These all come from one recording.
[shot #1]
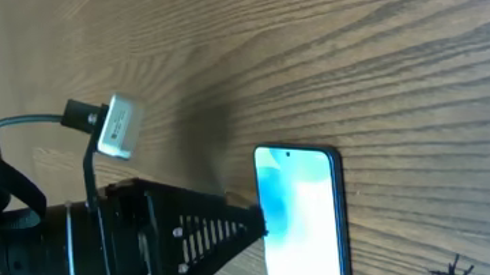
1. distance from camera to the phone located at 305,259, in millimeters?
303 mm
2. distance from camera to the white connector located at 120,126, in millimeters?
284 mm
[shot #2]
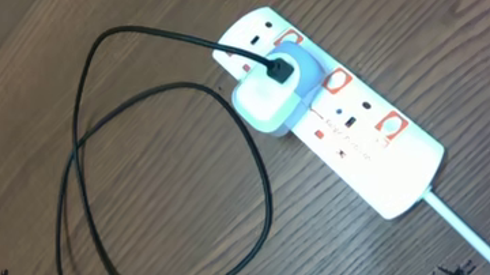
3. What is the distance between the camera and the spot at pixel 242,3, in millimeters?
419 mm
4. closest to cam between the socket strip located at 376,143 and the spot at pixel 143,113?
the socket strip located at 376,143
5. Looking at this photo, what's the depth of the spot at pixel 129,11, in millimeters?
470 mm
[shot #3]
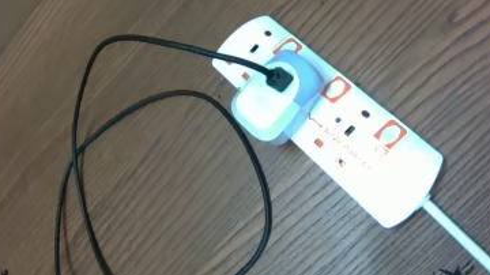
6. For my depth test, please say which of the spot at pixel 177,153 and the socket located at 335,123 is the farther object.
the spot at pixel 177,153
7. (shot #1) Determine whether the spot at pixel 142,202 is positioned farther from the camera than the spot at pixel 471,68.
yes
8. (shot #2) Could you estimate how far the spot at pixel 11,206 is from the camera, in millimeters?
488 mm
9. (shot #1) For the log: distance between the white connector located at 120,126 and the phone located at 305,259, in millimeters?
153 mm
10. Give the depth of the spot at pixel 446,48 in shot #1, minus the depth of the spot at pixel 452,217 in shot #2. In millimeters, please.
-102 mm
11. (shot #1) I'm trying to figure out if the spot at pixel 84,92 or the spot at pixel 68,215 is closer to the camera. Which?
the spot at pixel 68,215
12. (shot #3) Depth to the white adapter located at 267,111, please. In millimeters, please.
332 mm
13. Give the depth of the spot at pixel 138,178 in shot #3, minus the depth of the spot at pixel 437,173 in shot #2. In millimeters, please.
99 mm
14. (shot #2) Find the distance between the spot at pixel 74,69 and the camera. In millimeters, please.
486 mm
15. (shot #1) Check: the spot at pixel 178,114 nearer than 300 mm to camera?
no
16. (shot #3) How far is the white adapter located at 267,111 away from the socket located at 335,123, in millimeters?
55 mm
